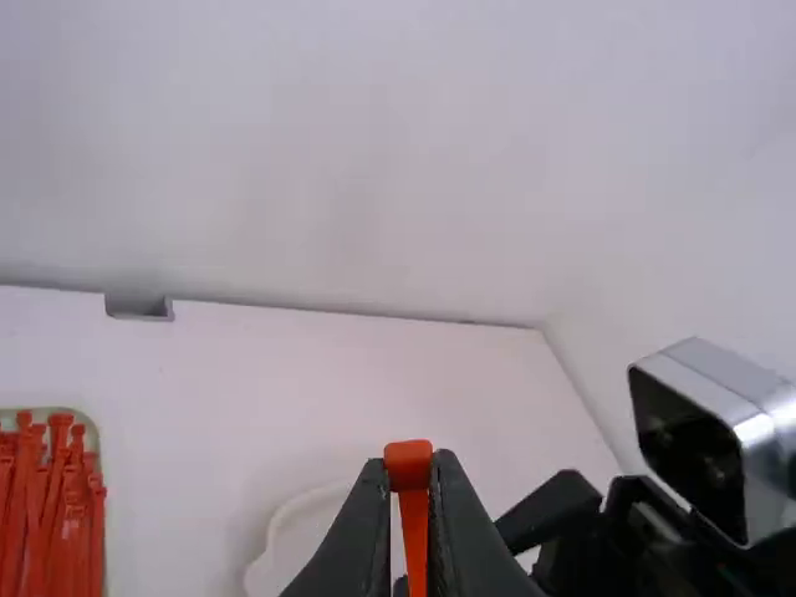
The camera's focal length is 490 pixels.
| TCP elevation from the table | 37 centimetres. |
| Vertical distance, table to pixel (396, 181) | 22 centimetres. |
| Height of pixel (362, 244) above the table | 12 centimetres. |
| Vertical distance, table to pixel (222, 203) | 13 centimetres. |
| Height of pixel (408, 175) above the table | 23 centimetres. |
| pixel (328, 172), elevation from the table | 20 centimetres. |
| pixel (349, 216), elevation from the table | 16 centimetres. |
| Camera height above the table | 44 centimetres. |
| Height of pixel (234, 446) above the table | 0 centimetres. |
